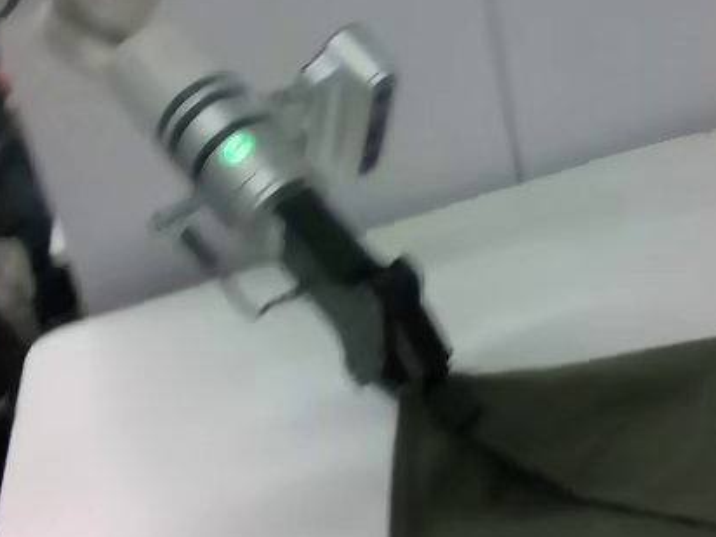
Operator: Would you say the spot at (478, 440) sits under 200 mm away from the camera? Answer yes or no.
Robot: No
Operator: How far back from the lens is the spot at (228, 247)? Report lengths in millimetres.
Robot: 908
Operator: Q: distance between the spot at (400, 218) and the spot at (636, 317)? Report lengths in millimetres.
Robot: 330
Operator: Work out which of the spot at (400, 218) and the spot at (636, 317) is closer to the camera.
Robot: spot at (636, 317)
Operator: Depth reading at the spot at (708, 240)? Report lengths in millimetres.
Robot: 714
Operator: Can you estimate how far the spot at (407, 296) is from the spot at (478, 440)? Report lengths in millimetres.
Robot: 85
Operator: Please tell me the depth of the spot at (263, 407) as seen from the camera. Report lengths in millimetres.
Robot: 649
